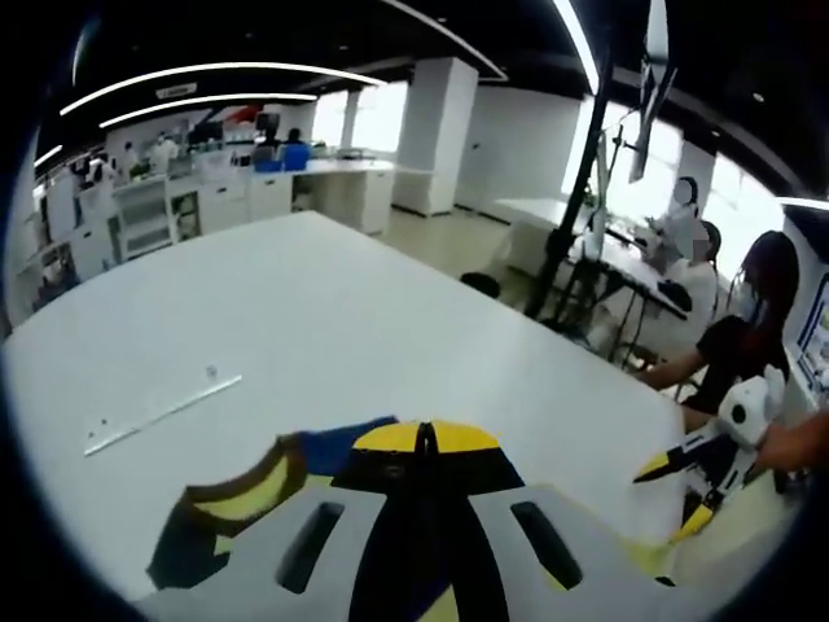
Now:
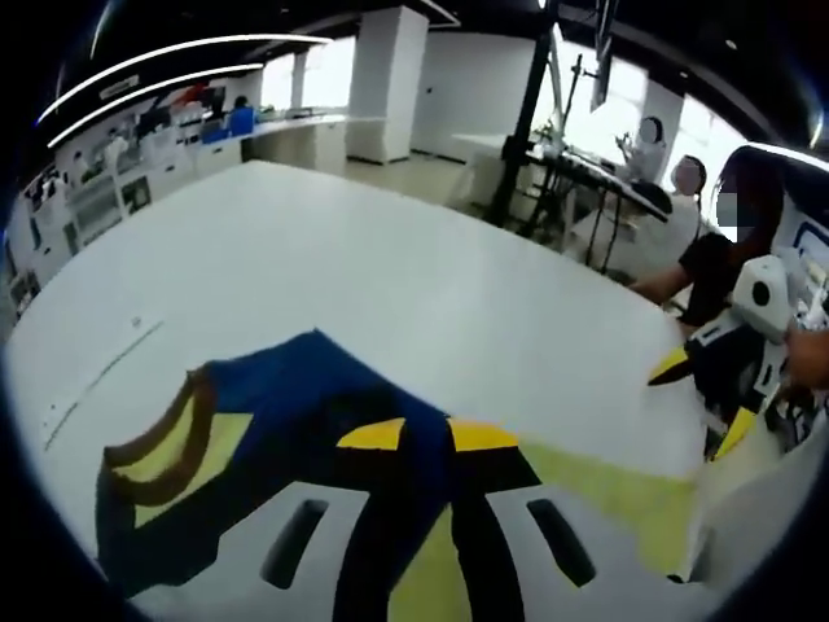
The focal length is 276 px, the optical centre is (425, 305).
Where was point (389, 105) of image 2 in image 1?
[436, 158]
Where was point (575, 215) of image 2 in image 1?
[607, 287]
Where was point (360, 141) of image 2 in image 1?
[406, 192]
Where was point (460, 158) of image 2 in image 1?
[503, 218]
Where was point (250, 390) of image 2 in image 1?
[337, 459]
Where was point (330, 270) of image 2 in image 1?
[398, 360]
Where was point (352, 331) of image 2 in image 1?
[418, 419]
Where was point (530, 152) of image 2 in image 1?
[572, 250]
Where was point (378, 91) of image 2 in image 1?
[428, 142]
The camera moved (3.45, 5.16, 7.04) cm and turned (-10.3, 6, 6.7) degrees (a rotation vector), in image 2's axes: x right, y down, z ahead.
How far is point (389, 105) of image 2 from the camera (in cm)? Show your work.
Match in image 1: (436, 158)
Lens distortion: too large to triangulate
Depth by eye ≈ 304.3 cm
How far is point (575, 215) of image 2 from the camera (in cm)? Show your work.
Match in image 1: (607, 287)
Lens distortion: too large to triangulate
Depth by eye ≈ 142.5 cm
